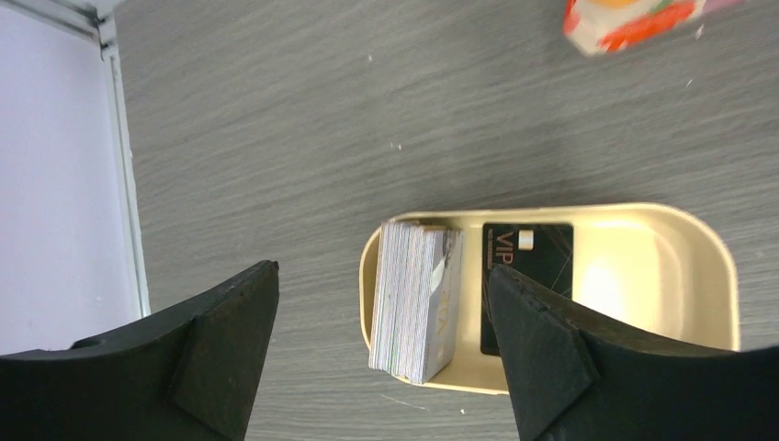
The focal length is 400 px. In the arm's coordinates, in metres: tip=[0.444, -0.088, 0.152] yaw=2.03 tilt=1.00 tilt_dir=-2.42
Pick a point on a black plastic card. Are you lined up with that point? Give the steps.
Black plastic card: pixel (531, 247)
Spot straight below the gripper: (437, 265)
Offset right in the image ≈ 0.047 m
Offset up in the image ≈ 0.010 m
Image right, in the arm's axes = (cos(yaw), sin(yaw)) = (cos(2.03), sin(2.03)) = (-0.443, 0.896)
Image up, in the arm's axes = (-sin(yaw), cos(yaw)) = (-0.896, -0.443)
Move = offset right · image right + offset up · image up = 0.047 · (-0.443, 0.896) + 0.010 · (-0.896, -0.443) = (-0.030, 0.038) m
Target = tip + move = (0.444, -0.088) + (-0.030, 0.038) = (0.414, -0.050) m
Length of the move = √((-0.030)² + 0.038²) = 0.048 m
Lined up (within 0.02 m)? 0.048 ≥ 0.02, so no
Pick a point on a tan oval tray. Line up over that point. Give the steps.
Tan oval tray: pixel (653, 261)
Spot straight below the gripper: (437, 265)
Offset right in the image ≈ 0.114 m
Offset up in the image ≈ 0.002 m
Image right, in the arm's axes = (cos(yaw), sin(yaw)) = (cos(2.03), sin(2.03)) = (-0.443, 0.896)
Image up, in the arm's axes = (-sin(yaw), cos(yaw)) = (-0.896, -0.443)
Move = offset right · image right + offset up · image up = 0.114 · (-0.443, 0.896) + 0.002 · (-0.896, -0.443) = (-0.052, 0.101) m
Target = tip + move = (0.444, -0.088) + (-0.052, 0.101) = (0.392, 0.013) m
Length of the move = √((-0.052)² + 0.101²) = 0.114 m
Lined up before the move (within 0.02 m)? 0.114 ≥ 0.02, so no
